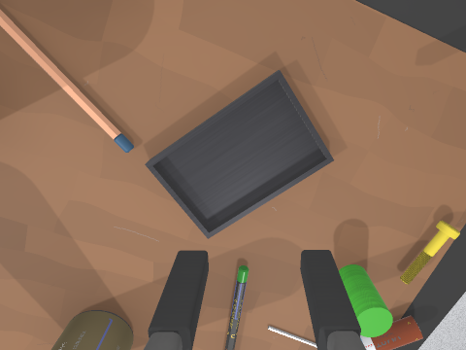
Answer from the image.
What is the forward (approach-axis) distance from the jaw tips to the tray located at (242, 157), in inches? Answer: 4.4 in
How far should I advance the hand so its fingertips are level with the pencil located at (55, 73), in inches? Answer: 4.1 in
what sideways move puts the gripper in line with the cylinder located at (366, 301), in inches? Answer: Right by 2.9 in
Determine if the end effector, advanced 5.9 in along its pointing direction, would still be short of the hex key. True or false? Answer: False
Is the battery positioned to the left or right of the gripper in this frame? Answer: Right
Approach-axis distance from fingertips to the battery, please. Answer in inches. Answer: 4.0 in
How far ahead of the fingertips is the cylinder located at (366, 301), measured along the gripper's pointing direction, in inches? Answer: 3.0 in
